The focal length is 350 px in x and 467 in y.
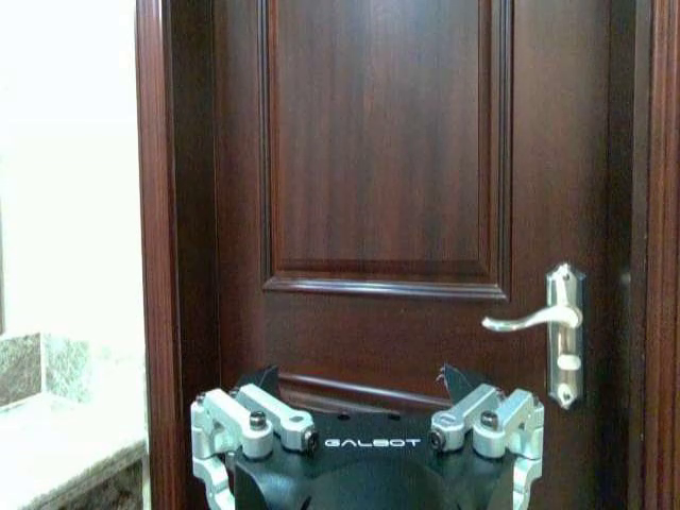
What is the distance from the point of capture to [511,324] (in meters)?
0.470

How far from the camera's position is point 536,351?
1.648ft

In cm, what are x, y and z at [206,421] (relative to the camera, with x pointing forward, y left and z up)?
(14.7, 5.9, -5.1)

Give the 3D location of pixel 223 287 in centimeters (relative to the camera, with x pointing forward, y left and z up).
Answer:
(73.4, 25.8, -4.3)

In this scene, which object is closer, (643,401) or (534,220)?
(643,401)

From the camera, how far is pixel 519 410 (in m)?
0.148

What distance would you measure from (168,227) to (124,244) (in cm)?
15.5

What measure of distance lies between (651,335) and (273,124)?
0.608 m

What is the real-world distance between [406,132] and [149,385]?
1.942 ft

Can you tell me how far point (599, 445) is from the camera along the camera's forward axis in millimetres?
469

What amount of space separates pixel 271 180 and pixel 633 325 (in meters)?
0.574

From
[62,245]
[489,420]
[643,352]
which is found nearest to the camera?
[489,420]

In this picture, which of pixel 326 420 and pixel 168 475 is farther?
pixel 168 475

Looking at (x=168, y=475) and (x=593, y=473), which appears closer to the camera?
(x=593, y=473)

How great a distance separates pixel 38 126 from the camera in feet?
2.747

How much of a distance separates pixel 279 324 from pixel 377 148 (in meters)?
0.313

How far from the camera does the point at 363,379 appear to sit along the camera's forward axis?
61.7cm

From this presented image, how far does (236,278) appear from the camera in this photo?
72.1cm

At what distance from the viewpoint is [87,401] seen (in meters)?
0.754

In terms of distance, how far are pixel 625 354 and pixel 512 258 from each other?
15.7cm

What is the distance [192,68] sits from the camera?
0.679m

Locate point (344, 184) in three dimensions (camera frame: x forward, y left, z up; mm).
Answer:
(618, 2, 101)

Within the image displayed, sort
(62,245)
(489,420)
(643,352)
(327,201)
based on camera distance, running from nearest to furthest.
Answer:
(489,420) → (643,352) → (327,201) → (62,245)
